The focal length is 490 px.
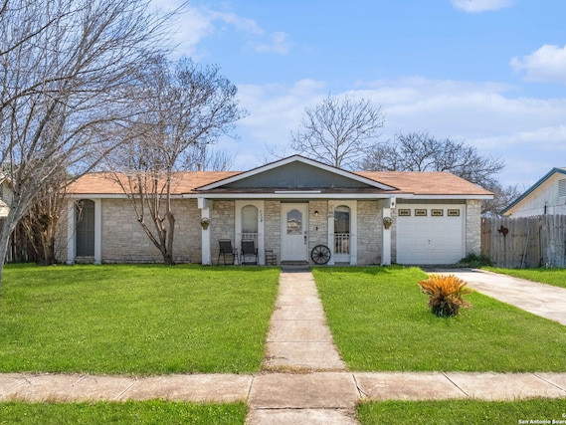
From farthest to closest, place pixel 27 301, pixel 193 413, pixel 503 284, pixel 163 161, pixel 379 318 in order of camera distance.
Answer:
pixel 163 161 → pixel 503 284 → pixel 27 301 → pixel 379 318 → pixel 193 413

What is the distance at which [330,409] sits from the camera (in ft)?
14.2

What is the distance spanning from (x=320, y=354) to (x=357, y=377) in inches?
38.4

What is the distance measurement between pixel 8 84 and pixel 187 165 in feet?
34.9

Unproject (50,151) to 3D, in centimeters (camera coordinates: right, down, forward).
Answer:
(-438, -114, 926)

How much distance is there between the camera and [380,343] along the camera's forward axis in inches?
250

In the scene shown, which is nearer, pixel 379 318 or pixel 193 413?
pixel 193 413

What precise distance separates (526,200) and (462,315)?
1924 cm

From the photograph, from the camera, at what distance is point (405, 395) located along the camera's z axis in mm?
4600

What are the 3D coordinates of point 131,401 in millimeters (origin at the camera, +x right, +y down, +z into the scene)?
(-1371, 1714, 4460)

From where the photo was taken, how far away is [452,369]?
535cm

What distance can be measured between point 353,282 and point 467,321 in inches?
177

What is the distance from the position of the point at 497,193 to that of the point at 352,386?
3545 centimetres

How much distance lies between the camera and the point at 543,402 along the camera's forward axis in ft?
14.3

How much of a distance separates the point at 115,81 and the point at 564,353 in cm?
821

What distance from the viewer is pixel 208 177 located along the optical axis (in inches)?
787

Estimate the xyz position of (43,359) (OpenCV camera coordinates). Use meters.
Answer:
(-2.79, 1.71, 5.73)

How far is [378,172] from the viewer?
21635 millimetres

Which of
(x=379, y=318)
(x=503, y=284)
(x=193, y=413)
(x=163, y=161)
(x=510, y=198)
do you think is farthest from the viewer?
(x=510, y=198)

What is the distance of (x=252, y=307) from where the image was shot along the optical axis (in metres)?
8.89

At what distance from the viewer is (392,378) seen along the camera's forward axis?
16.7 ft

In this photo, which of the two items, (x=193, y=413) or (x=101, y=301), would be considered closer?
(x=193, y=413)

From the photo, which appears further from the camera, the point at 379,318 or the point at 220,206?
the point at 220,206
